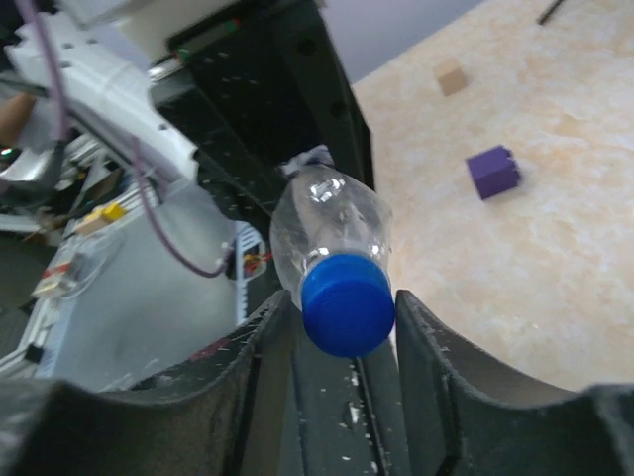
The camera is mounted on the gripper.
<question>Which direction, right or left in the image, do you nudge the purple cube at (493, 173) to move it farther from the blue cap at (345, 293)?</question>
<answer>Right.</answer>
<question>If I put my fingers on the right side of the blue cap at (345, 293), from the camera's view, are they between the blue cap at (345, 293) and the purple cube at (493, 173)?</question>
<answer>Yes.</answer>
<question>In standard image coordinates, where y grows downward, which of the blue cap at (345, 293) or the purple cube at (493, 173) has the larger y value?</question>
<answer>The blue cap.</answer>
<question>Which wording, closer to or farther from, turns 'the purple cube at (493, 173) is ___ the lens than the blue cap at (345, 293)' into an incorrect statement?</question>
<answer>Closer to.</answer>
